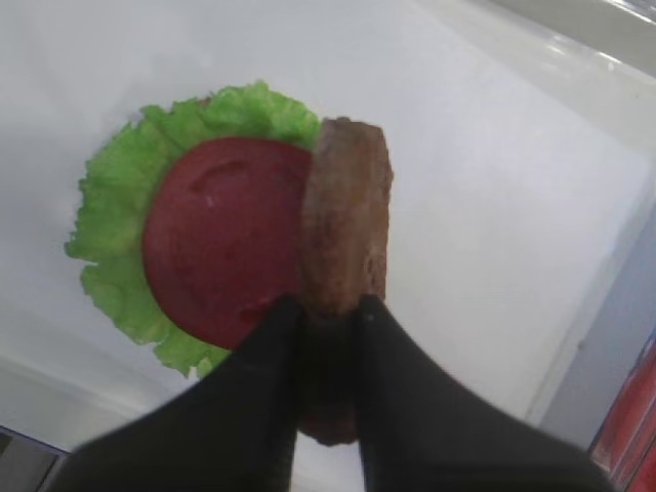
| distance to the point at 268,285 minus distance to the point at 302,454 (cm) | -4.4 |
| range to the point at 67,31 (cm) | 20.9 |
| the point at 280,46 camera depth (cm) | 21.2 |
